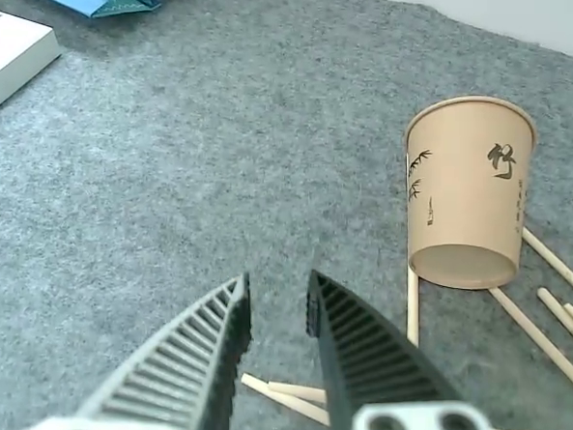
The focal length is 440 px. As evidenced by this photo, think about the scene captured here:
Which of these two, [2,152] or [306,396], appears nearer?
[306,396]

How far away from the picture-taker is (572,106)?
0.354m

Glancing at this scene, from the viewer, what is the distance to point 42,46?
1.086ft

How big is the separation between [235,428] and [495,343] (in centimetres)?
14.1

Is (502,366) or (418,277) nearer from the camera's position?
(502,366)

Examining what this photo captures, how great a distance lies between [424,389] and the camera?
0.084 meters

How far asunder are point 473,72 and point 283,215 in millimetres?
225

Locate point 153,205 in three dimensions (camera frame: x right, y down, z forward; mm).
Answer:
(-83, -6, 271)

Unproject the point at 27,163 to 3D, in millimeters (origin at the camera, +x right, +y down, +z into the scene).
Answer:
(-169, -33, 285)

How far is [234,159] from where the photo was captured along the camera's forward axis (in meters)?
0.298

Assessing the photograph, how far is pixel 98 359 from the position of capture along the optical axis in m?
0.216

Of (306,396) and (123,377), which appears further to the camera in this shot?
(306,396)

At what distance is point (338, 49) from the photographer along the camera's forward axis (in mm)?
380

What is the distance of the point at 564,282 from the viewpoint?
258 mm

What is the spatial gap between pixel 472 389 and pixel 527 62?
0.304m

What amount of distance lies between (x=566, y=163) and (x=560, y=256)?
8.6 cm

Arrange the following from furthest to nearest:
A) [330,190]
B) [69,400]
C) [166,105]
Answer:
[166,105] > [330,190] > [69,400]

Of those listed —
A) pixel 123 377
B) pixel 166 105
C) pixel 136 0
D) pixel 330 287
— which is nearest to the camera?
pixel 123 377

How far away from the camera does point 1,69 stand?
304 mm

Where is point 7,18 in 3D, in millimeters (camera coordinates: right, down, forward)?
(-219, -154, 341)

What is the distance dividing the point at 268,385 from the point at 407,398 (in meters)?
0.141

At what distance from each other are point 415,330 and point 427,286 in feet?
0.104

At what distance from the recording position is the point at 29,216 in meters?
0.262
